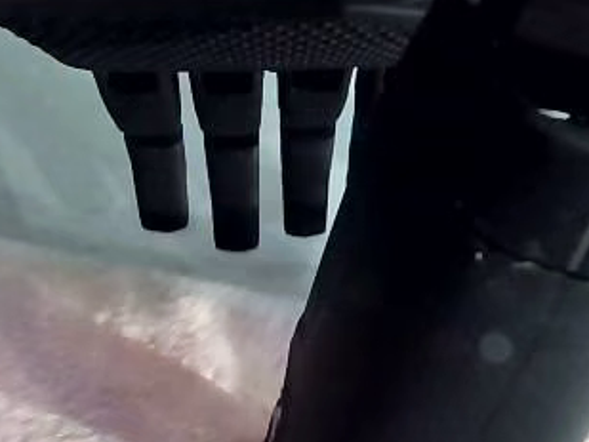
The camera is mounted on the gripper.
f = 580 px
**Question:** the depth at pixel (311,441)? Report lengths in inches. No need to be exact. Say it as you would aloud.
**Answer:** three inches

**Question:** Estimate the camera's range to pixel (323,349). Report lengths in inches. No need to be exact. Say it as you would aloud.
**Answer:** three inches

**Question:** From where this photo was taken, how far away is pixel (4,2)? Report lengths in inches. No need to be exact. Say it as you would aloud.
**Answer:** two inches

**Question:** how far between pixel (323,349) and pixel (4,2)
Report lengths in inches. No need to be exact. Say it as you would aloud.
**Answer:** two inches

**Question:** Please estimate how far pixel (311,441) lies from pixel (481,374). Report lengths in inches. No need to be exact. Say it as you would aloud.
**Answer:** one inch

**Question:** depth of pixel (458,340)
Report lengths in inches. No need to be exact. Say it as you would aloud.
**Answer:** two inches

**Question:** From the camera, how far is pixel (342,229)? Report lengths in inches. No need to be exact. Say it as you would aloud.
**Answer:** three inches

